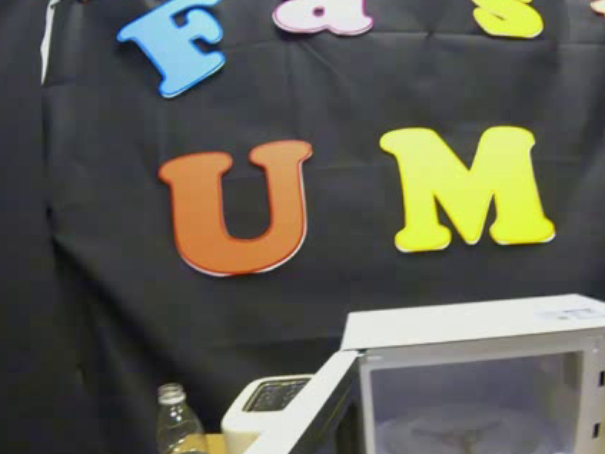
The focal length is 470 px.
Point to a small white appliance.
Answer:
[265, 403]

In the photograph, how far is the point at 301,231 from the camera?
897 mm

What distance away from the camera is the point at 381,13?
0.98 metres

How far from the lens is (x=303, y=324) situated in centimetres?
86.4

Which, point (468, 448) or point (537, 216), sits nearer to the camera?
point (468, 448)

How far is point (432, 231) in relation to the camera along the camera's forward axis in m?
0.89

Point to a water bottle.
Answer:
[183, 446]

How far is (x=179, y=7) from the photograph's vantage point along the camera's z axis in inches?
38.50

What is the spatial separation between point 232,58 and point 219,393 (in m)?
0.82

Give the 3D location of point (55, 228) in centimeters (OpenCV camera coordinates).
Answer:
(-49.9, -2.4, 84.2)

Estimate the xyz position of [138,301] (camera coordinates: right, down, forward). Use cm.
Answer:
(-32.6, 15.5, 85.4)

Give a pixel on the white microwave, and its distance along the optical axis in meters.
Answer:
[505,394], 0.610 meters

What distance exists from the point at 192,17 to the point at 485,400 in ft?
3.58

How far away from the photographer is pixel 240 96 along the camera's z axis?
95.0cm

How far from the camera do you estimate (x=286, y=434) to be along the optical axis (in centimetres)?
25.4

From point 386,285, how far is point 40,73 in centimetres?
91.1

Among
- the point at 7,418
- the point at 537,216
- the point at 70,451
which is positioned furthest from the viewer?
the point at 537,216

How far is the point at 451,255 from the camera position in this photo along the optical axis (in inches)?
34.77

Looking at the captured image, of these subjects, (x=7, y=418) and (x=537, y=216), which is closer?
(x=7, y=418)

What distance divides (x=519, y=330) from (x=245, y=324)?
54.7cm
